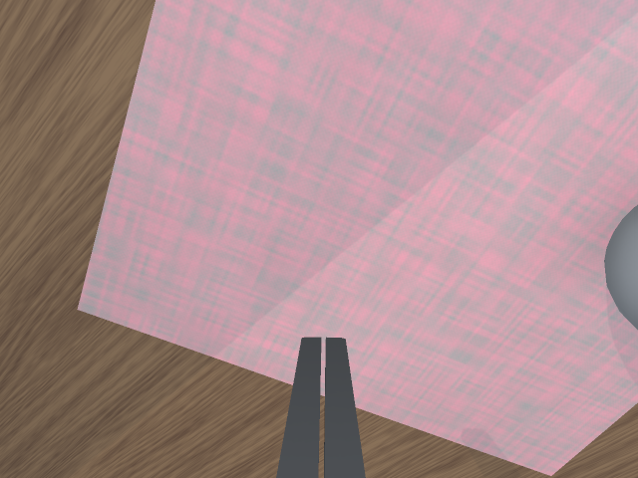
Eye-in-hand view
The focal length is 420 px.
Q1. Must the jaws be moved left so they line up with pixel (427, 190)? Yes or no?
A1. No

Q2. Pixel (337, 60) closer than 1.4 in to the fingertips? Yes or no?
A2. No

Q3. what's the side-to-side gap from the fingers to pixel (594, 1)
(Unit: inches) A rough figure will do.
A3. 3 to the right

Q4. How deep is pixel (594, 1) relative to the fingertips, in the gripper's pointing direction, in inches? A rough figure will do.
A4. 3

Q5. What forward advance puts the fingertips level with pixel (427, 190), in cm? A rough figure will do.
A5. 7

